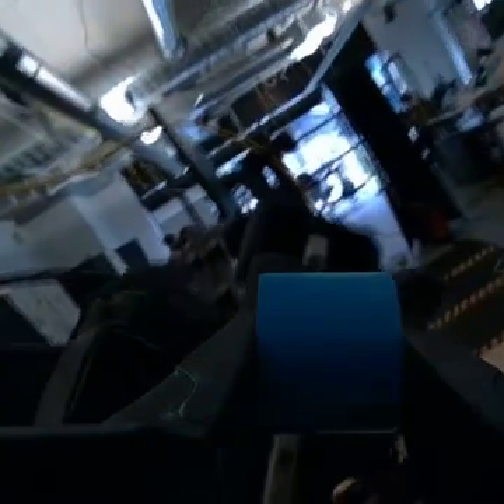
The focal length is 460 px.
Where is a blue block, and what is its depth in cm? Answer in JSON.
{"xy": [328, 326], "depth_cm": 9.2}
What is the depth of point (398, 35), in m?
4.836
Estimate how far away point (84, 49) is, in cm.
370.4
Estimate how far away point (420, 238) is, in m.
3.892
